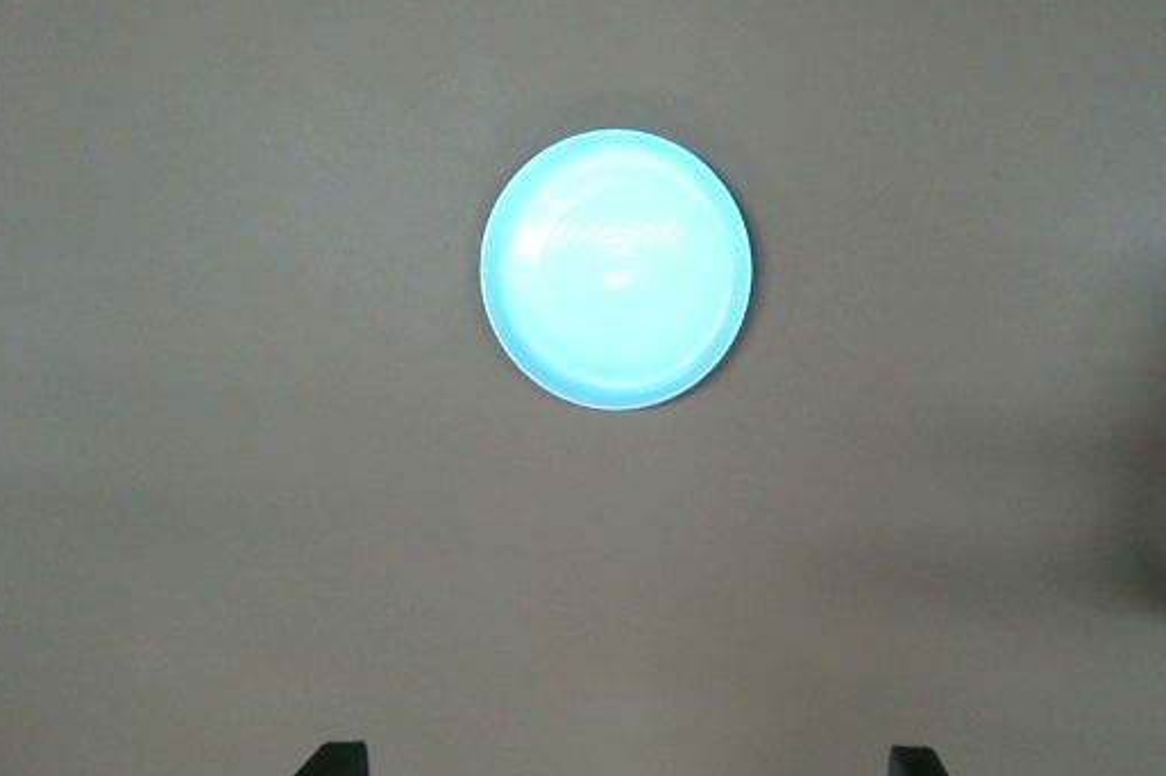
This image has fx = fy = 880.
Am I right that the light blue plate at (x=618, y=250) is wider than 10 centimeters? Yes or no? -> Yes
